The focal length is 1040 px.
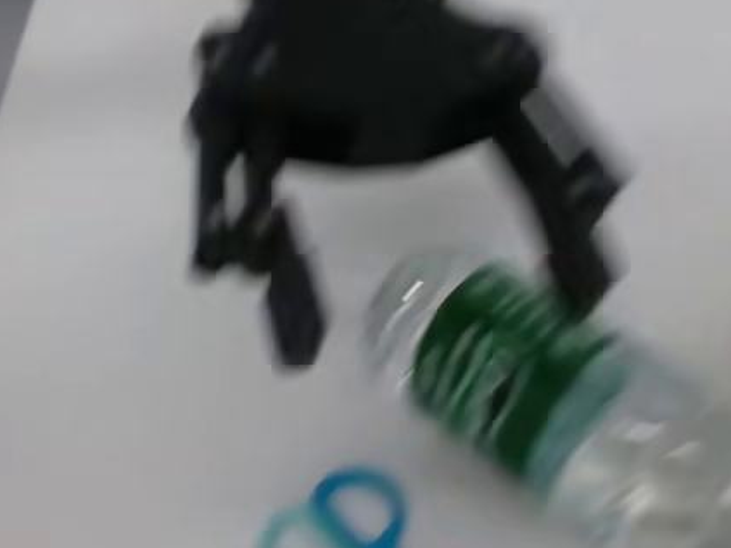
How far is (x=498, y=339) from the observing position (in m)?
0.33

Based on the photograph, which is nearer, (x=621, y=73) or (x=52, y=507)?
(x=52, y=507)

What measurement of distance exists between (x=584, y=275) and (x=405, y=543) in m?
0.12

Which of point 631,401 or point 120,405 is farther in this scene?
point 120,405

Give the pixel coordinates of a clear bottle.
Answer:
[590, 417]

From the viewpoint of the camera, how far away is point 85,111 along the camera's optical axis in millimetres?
542

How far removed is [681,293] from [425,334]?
12.3 cm

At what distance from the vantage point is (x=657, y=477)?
1.021 ft

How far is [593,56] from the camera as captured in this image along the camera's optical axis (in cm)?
52.0

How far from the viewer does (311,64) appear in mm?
291

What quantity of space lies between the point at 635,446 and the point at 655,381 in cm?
2.1

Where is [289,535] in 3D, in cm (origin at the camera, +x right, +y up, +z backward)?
(-2.6, -8.9, -36.2)

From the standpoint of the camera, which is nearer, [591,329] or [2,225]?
[591,329]

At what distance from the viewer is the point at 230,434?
39.5cm

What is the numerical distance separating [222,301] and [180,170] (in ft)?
0.30

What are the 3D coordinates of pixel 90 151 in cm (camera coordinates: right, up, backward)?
(-13.5, 6.1, -51.9)

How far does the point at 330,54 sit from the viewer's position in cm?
29.0

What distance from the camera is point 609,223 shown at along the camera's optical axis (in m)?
0.44
